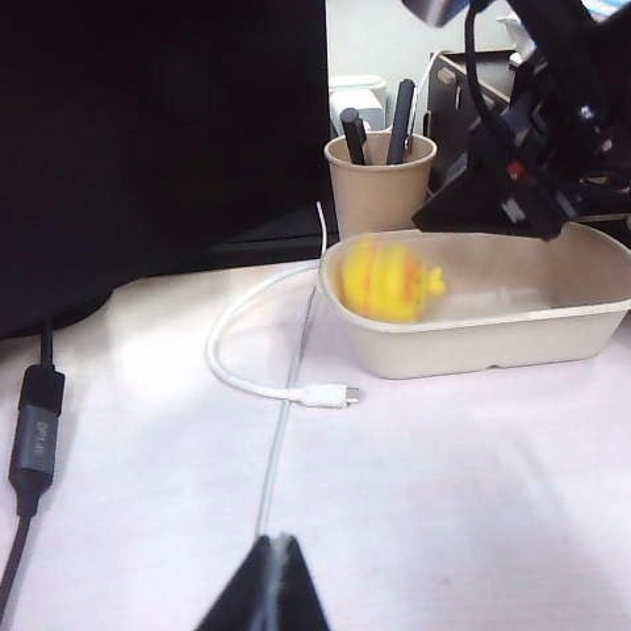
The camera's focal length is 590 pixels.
Give the along-axis distance from the fingertip plane to the yellow duck-like doll at (x=389, y=279). [m] Return JSON.
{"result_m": 0.265}

